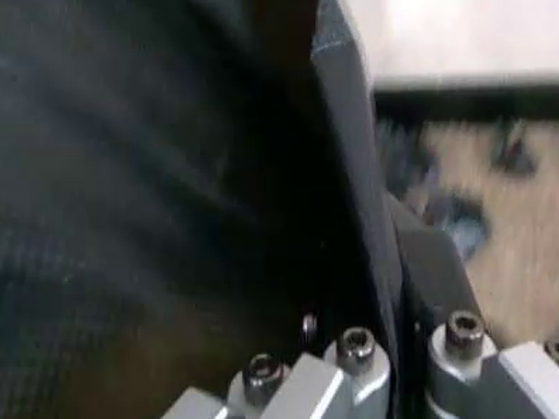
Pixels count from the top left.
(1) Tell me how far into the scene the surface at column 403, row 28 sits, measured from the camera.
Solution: 45.1 centimeters
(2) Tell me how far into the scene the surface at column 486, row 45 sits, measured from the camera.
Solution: 45.2 centimeters
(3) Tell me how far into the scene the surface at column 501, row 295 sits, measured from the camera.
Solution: 42.5 centimeters
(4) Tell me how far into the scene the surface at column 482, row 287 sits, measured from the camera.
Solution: 43.2 centimeters
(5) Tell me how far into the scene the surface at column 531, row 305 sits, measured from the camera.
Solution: 41.6 centimeters
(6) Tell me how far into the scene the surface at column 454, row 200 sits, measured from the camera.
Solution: 48.2 centimeters
